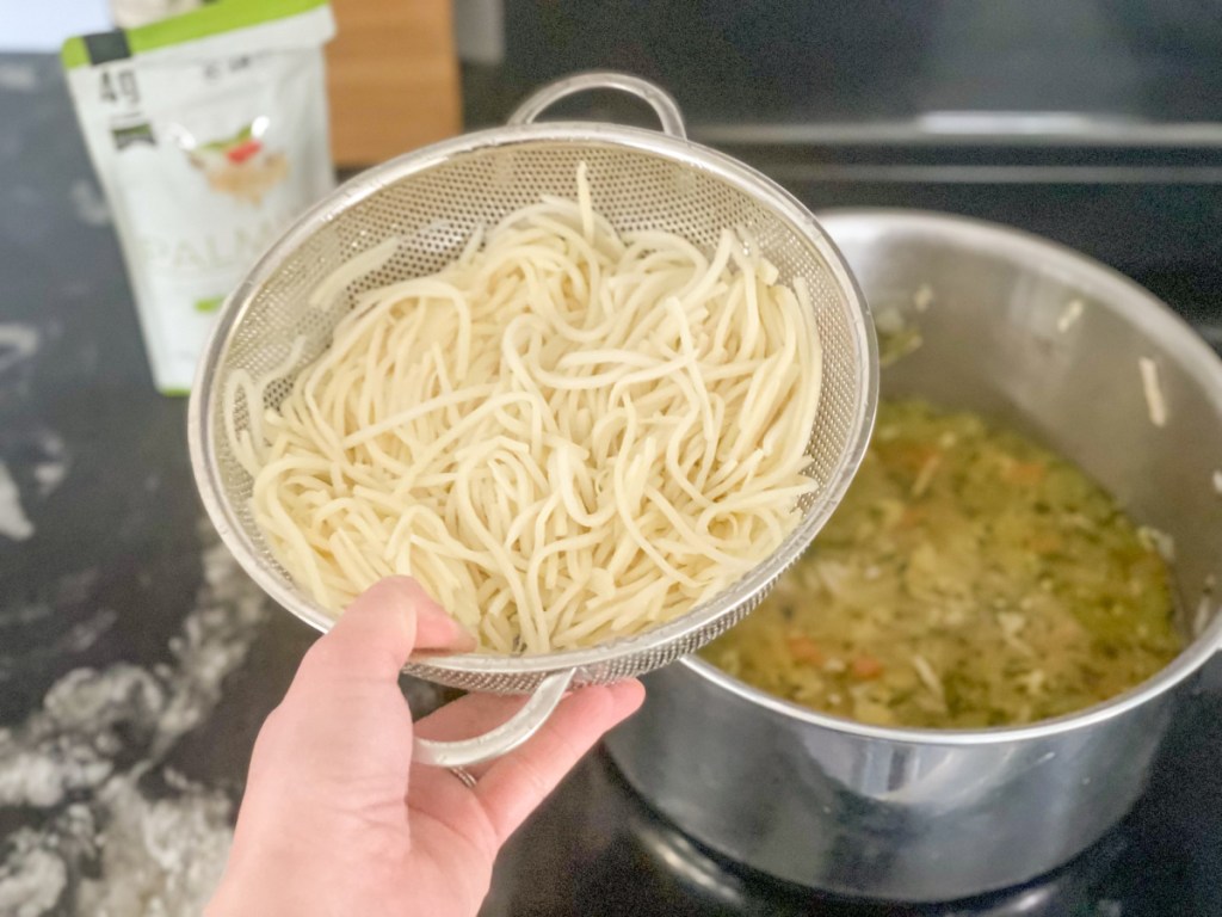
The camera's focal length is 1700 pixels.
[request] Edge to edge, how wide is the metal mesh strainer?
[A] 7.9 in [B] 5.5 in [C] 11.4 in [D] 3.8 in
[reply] [A] 7.9 in
